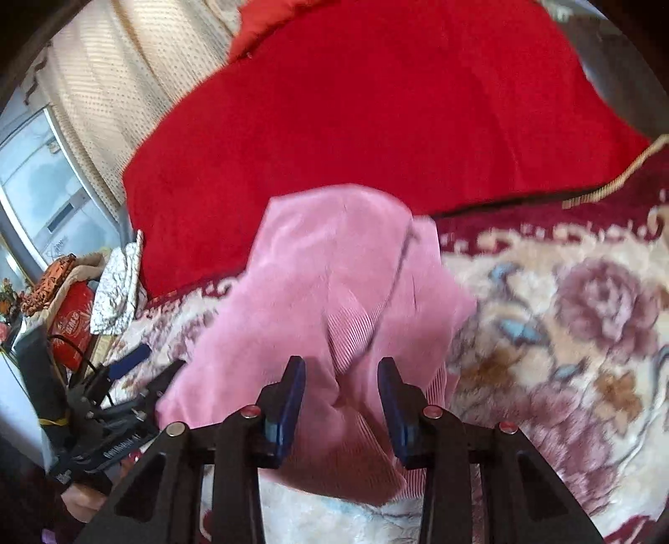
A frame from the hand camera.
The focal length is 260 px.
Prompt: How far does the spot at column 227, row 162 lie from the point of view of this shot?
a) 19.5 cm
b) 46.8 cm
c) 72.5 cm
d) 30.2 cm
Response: b

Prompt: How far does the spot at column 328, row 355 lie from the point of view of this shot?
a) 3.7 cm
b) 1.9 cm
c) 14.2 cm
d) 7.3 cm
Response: c

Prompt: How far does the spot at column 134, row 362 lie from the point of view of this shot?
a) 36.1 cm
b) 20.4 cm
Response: b

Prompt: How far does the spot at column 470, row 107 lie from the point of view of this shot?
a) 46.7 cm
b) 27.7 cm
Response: b

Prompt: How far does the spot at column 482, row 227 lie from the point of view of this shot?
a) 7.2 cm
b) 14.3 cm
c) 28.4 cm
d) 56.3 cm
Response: c

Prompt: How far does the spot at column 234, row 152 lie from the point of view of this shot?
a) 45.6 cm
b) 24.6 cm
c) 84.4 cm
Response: a

